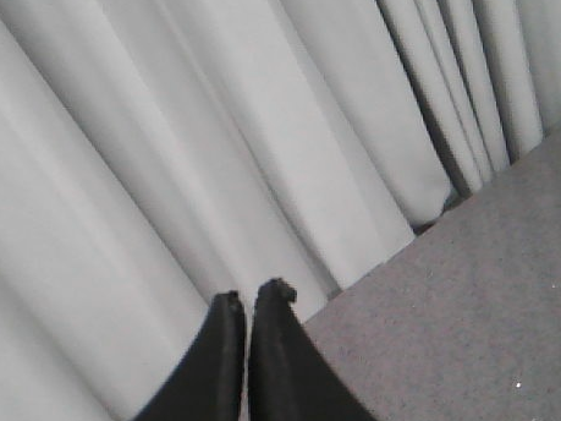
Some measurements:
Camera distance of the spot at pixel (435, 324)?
70.9 cm
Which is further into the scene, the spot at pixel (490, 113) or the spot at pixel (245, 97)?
the spot at pixel (490, 113)
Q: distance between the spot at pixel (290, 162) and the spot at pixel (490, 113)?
32.2 cm
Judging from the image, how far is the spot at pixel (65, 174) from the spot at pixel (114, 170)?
6.6 cm
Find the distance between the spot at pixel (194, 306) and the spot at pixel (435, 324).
27.5 cm
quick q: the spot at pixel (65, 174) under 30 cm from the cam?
no
